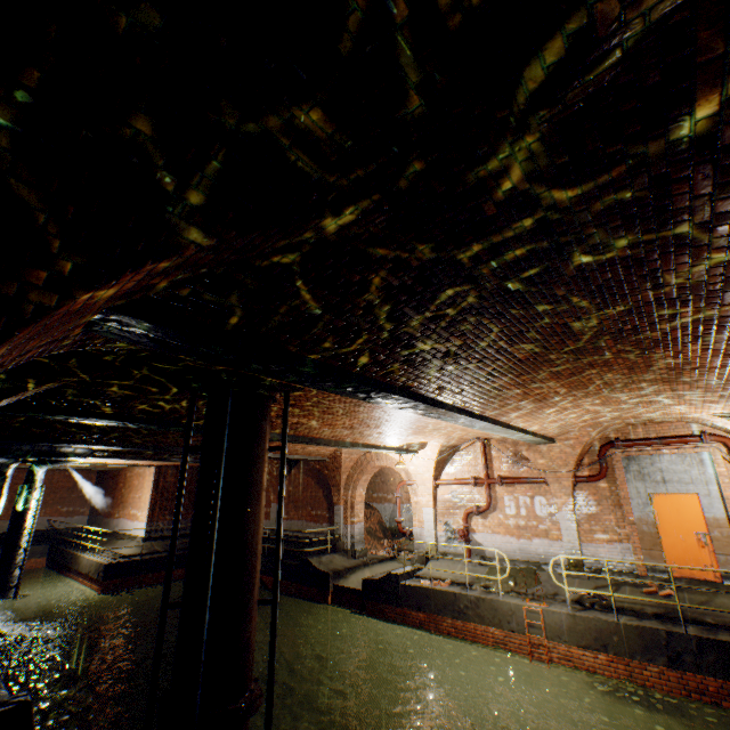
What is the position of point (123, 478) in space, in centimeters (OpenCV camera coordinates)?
(-1536, 722, 2323)

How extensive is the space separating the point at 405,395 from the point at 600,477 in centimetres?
940

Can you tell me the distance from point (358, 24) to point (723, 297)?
3.79m

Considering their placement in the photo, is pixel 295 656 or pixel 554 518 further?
pixel 295 656

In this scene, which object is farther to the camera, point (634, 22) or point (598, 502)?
point (598, 502)

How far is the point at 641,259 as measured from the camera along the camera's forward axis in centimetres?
284

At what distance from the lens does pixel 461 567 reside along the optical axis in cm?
1297

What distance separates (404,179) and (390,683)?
1494cm

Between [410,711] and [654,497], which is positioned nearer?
[654,497]

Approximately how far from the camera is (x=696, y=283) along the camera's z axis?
3.10 metres

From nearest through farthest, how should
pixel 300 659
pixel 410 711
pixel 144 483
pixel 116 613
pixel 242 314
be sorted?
pixel 242 314 → pixel 410 711 → pixel 300 659 → pixel 116 613 → pixel 144 483

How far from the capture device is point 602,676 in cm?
853

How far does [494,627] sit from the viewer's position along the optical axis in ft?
33.6

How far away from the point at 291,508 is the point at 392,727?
10419 mm

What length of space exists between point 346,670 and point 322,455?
789 cm

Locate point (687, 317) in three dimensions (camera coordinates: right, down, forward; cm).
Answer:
(332, -49, 376)

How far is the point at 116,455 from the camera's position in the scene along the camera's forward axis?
1514 centimetres

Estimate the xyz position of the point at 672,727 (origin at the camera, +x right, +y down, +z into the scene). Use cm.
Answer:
(647, 762, 768)

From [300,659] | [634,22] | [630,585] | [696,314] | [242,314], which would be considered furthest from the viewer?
[300,659]

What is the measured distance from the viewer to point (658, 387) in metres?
6.70

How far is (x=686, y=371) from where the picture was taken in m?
5.57

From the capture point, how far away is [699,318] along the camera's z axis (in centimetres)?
375

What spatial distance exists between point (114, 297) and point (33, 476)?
66.7 ft
